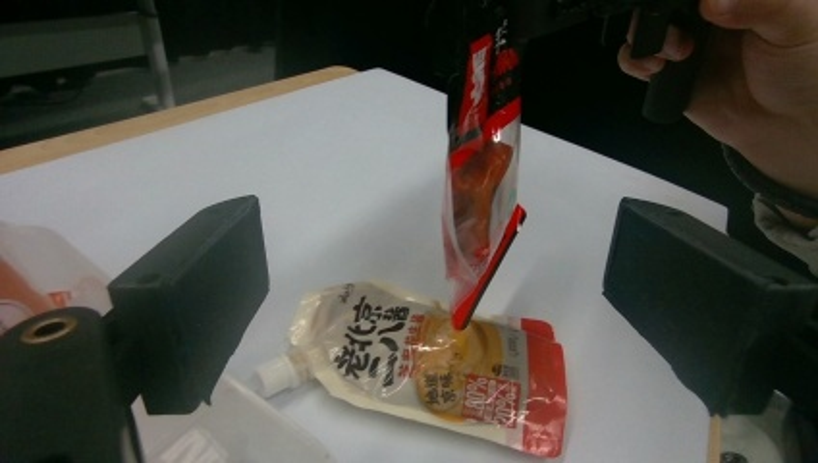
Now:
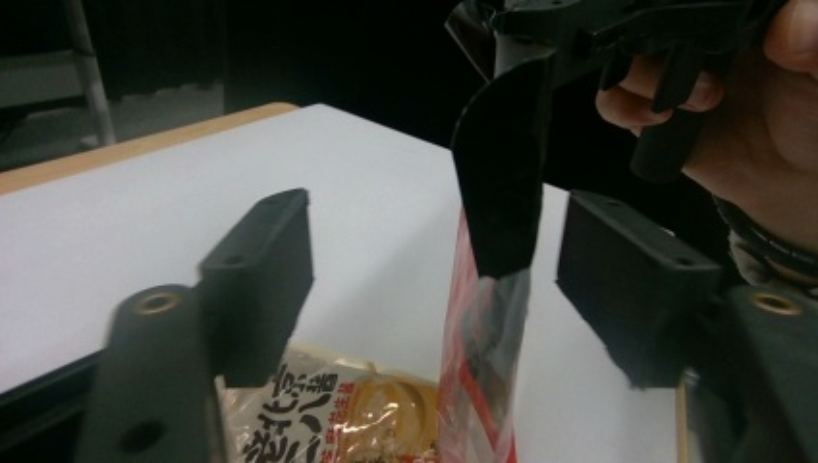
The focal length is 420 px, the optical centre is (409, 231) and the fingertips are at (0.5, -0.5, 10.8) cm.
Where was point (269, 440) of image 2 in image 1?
[354, 354]
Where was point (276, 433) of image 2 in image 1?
[360, 349]
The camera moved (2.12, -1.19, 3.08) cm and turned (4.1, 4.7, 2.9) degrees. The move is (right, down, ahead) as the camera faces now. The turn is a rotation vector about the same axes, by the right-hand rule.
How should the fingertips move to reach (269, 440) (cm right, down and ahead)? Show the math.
Same point in image 1: (354, 354)
Lens distortion: small
Without the rotation = (354, 354) rotated by (-4.1, -4.7, -2.9) degrees = (324, 393)
Shift in x = 324 − 269 = 55 px
Pixels from centre = 324 − 409 = -85 px
Depth = (focal length × move right − pixels from centre × move ahead) / shift = (420 × 2.12 − (-85) × 3.08) / 55 = (890.4 − (-261.8)) / 55 = 1152.2 / 55 = 20.9 cm
Right of the camera = (x − centre x) × depth / focal length = (269 − 409) × 20.9 / 420 = -7.0 cm
Down from the camera = (y − centre y) × depth / focal length = (440 − 231) × 20.9 / 420 = 10.4 cm
From the fingertips = (right, down, depth) − fingertips = (-7.0, 10.4, 20.9) − (0.5, -0.5, 10.8) = (-7.5, 10.9, 10.1) cm
Between the fingers? no
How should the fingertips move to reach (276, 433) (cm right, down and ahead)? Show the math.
Same point in image 1: (360, 349)
Lens distortion: small
Without the rotation = (360, 349) rotated by (-4.1, -4.7, -2.9) degrees = (330, 387)
Shift in x = 330 − 276 = 54 px
Pixels from centre = 330 − 409 = -79 px
Depth = (focal length × move right − pixels from centre × move ahead) / shift = (420 × 2.12 − (-79) × 3.08) / 54 = (890.4 − (-243.32)) / 54 = 1133.72 / 54 = 21.0 cm
Right of the camera = (x − centre x) × depth / focal length = (276 − 409) × 21.0 / 420 = -6.7 cm
Down from the camera = (y − centre y) × depth / focal length = (433 − 231) × 21.0 / 420 = 10.1 cm
From the fingertips = (right, down, depth) − fingertips = (-6.7, 10.1, 21.0) − (0.5, -0.5, 10.8) = (-7.2, 10.6, 10.2) cm
Between the fingers? no
